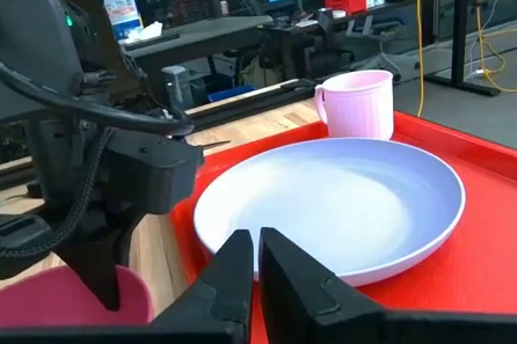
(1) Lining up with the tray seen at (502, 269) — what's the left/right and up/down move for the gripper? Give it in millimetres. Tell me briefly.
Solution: Just 205 mm to the right and 107 mm down.
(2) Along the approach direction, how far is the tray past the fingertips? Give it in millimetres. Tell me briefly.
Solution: Looks like 145 mm.
